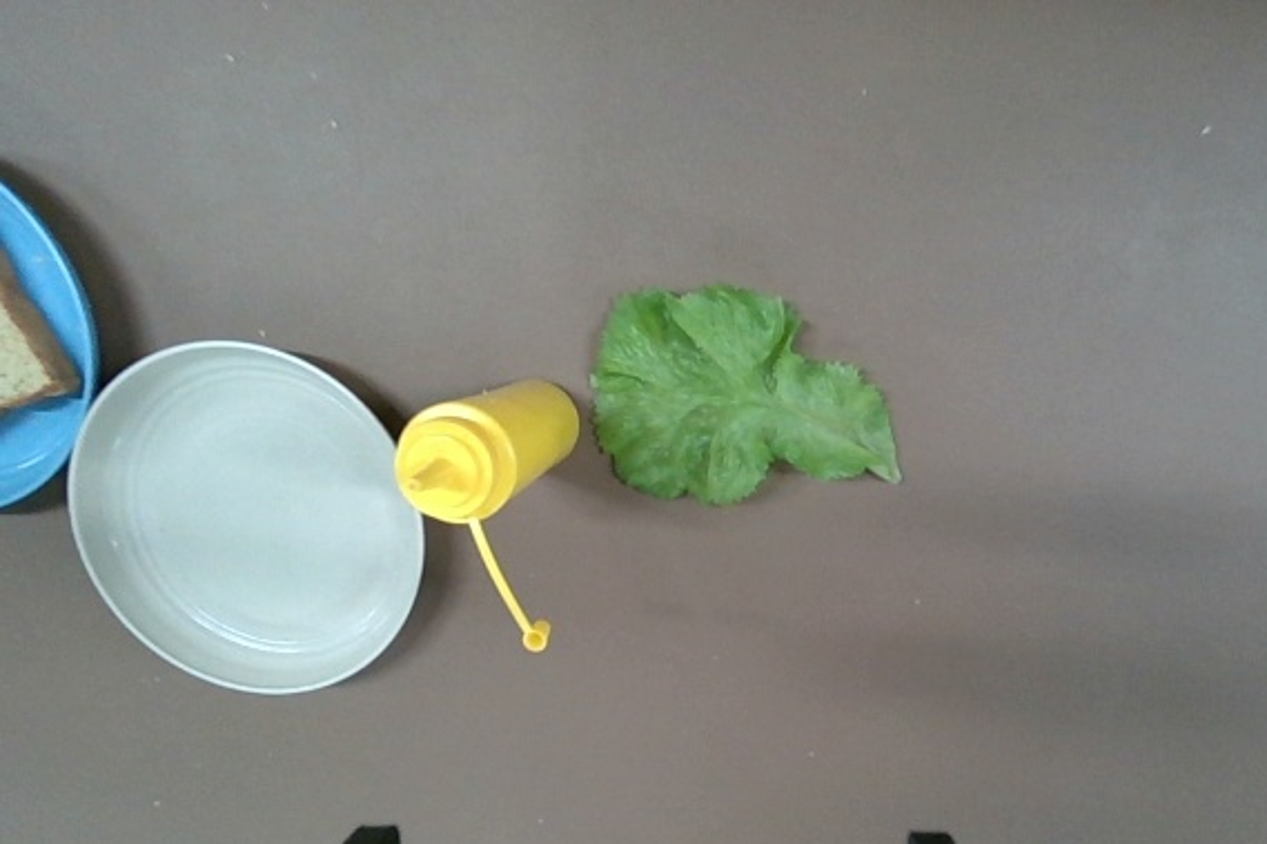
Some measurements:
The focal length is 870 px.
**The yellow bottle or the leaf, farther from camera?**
the leaf

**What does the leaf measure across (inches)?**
about 5.6 inches

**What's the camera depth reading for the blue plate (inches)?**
about 18.8 inches

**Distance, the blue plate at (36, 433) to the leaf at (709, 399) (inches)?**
about 14.9 inches

